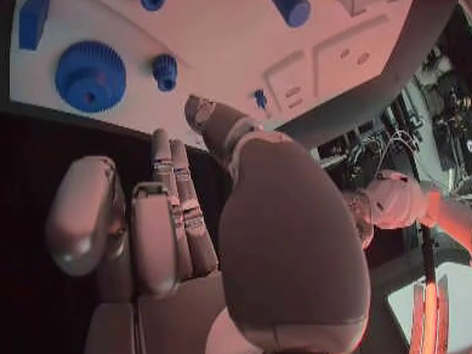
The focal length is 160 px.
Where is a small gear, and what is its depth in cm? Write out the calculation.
Position in the image: (166, 72)
Endpoints: (164, 55), (164, 91)
Size in the image = 91 - 55 = 36 px
True size ≈ 2.5 cm
Distance from the camera = focal length · true size / size in the image = 160 · 2.5 / 36 = 11.1 cm
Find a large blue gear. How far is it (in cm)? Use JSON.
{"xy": [90, 76], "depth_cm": 8.7}
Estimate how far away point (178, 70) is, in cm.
13.7
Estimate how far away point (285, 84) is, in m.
0.190
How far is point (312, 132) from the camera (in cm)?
41.8
